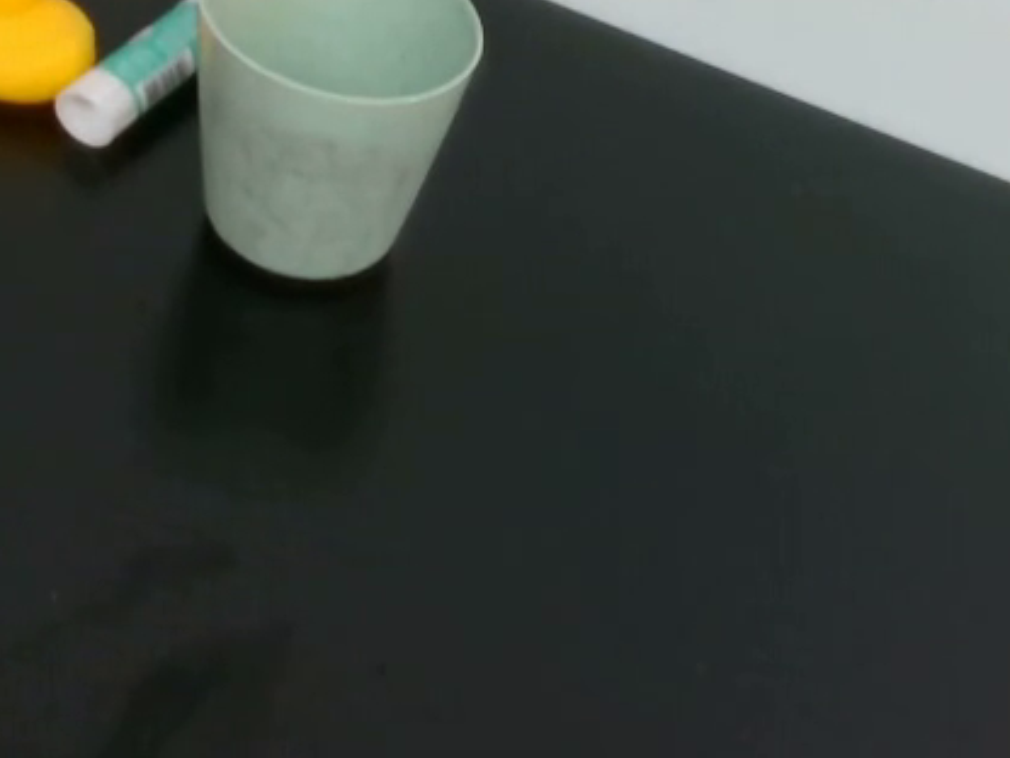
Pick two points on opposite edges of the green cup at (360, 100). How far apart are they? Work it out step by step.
Actual span ≈ 7.4 cm
Edges: (200, 100), (460, 100)
Apparent span = 460 − 200 = 260 px
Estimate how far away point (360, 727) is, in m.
0.379
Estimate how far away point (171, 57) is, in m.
0.502
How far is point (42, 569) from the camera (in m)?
0.378
